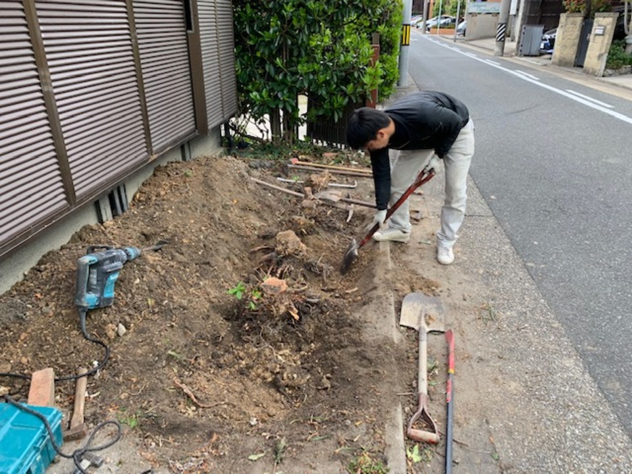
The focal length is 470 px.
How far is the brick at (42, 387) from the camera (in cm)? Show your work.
Edges: (44, 368), (44, 406)
Physical span ≈ 19.0 cm
Apparent span = 406 - 368 = 38 px
Depth = focal length · physical span / apparent span = 470 · 19.0 / 38 = 235.0 cm
